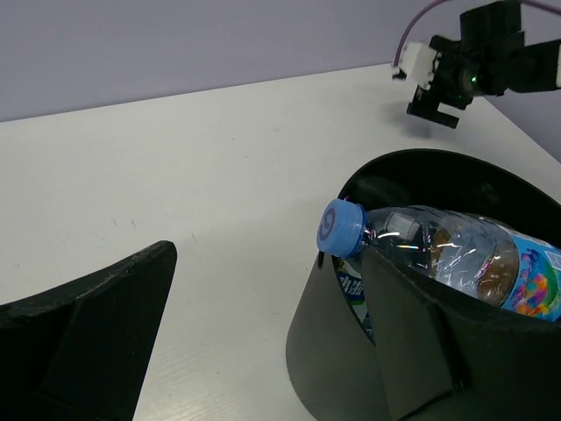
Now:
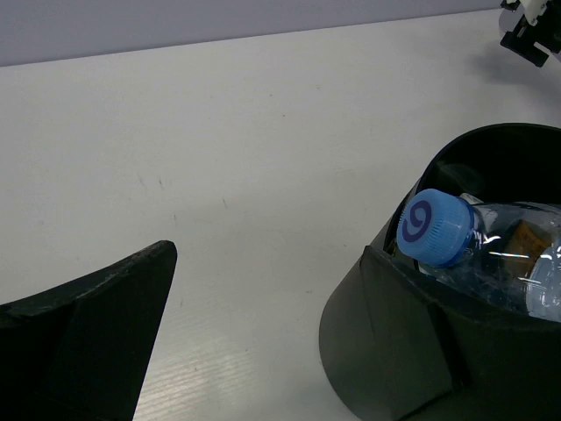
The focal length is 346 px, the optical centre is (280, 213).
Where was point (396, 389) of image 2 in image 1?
on the gripper
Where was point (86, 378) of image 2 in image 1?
on the gripper
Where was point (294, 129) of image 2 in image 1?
[256, 167]
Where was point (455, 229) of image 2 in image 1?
[351, 226]
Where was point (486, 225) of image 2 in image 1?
[378, 223]
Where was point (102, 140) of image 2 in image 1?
[77, 187]
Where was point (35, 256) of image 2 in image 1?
[11, 298]
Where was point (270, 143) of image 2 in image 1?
[234, 181]
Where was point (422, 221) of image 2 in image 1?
[329, 223]
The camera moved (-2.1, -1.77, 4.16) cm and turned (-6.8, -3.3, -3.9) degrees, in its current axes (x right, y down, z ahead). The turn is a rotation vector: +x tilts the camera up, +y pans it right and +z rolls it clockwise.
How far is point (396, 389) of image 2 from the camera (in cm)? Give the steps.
In image 1: it moves with the camera, so can't triangulate
Depth ≈ 10.6 cm
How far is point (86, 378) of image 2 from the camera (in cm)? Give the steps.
In image 1: it moves with the camera, so can't triangulate
Depth ≈ 8.2 cm
